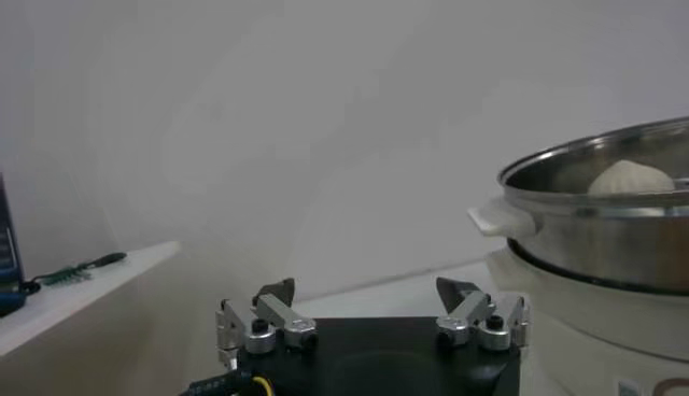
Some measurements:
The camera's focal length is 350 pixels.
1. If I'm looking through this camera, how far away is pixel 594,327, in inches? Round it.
Somewhere near 11 in.
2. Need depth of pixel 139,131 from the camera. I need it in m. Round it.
0.69 m or so.
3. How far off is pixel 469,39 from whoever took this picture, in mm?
619 mm or so.
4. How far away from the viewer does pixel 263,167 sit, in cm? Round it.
Depth: 70 cm.
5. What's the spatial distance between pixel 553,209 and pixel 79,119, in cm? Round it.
It's about 83 cm.
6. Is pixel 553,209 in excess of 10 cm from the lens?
yes
